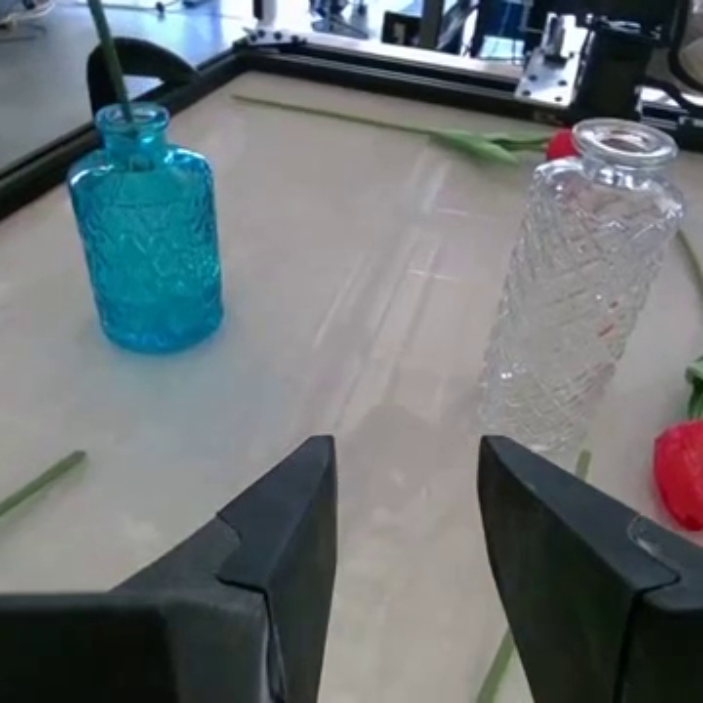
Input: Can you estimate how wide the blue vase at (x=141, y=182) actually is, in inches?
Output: roughly 2.3 inches
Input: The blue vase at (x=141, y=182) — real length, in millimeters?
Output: My estimate is 107 millimeters.
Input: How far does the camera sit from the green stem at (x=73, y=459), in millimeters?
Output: It's roughly 261 millimeters from the lens.
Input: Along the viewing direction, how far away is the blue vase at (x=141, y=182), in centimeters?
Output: Around 27.1 centimeters.
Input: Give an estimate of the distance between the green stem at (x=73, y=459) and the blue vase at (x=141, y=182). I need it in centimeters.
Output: About 12.1 centimeters.
